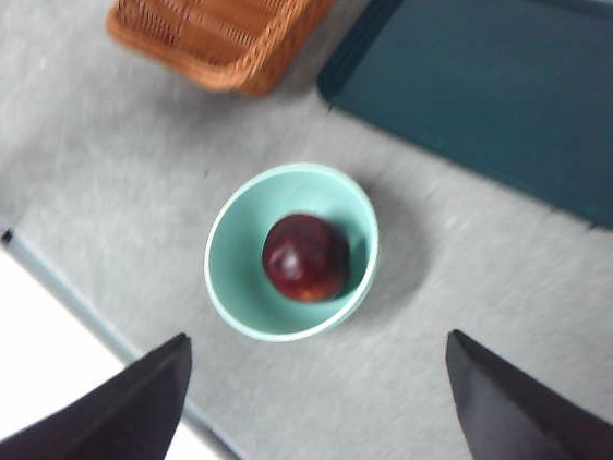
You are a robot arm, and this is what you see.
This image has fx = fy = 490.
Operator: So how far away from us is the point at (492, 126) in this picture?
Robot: 351 millimetres
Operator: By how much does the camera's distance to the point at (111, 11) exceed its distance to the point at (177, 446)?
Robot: 112 millimetres
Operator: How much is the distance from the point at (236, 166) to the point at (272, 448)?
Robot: 226 millimetres
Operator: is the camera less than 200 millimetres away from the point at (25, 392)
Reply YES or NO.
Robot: NO
